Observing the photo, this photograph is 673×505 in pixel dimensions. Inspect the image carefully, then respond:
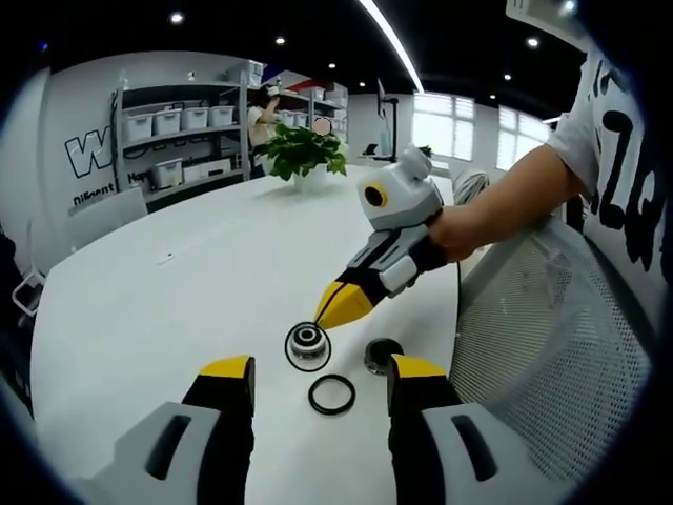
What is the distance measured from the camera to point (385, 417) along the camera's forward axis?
0.166 meters

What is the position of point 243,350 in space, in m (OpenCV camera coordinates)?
(-0.104, 0.112, 0.235)

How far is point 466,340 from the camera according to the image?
0.834ft

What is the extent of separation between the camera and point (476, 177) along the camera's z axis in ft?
3.019

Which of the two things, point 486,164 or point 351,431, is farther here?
point 486,164

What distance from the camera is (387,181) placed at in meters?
0.201

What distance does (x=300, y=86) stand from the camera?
3.267m

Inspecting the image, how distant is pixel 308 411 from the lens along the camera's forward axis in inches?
6.83

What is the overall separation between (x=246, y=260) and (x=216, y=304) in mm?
134

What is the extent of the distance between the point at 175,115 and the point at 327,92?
10.494 ft

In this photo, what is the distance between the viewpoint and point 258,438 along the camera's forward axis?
0.143 metres

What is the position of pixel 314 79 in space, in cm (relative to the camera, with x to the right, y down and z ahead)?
(-31.8, -357.8, 346.5)

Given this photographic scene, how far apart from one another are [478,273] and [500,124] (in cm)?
568.5

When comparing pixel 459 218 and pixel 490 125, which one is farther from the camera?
pixel 490 125

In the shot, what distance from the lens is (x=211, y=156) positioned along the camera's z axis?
2404 mm

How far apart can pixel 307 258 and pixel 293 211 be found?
0.299 metres

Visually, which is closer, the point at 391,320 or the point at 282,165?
the point at 391,320
